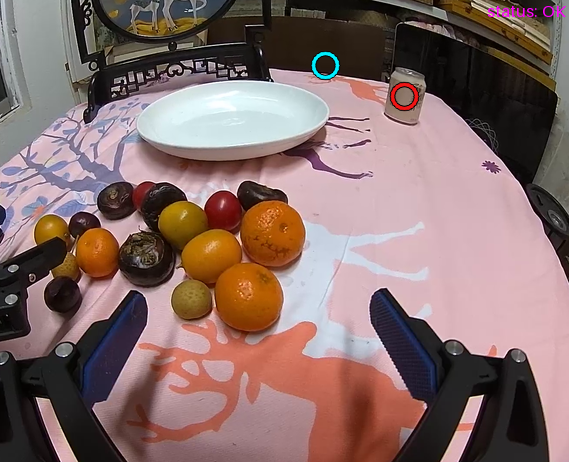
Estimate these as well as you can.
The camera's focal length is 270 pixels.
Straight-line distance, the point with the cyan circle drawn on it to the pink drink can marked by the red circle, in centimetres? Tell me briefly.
~81.8 cm

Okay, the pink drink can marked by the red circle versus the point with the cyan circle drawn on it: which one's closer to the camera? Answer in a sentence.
It looks like the pink drink can marked by the red circle is nearer.

